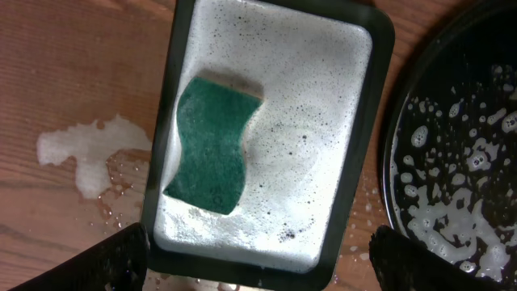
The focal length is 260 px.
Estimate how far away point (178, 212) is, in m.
0.263
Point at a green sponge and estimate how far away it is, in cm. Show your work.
Position in the image: (216, 108)
Edges: (198, 206), (222, 86)
Size in pixels = √((222 - 198)² + (206 - 86)²) = 122 px
True size ≈ 11.1 cm
Depth = focal length × true size / size in pixels = 260 × 11.1 / 122 = 23.7 cm
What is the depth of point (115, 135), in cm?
26.0
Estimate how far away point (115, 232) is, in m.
0.274
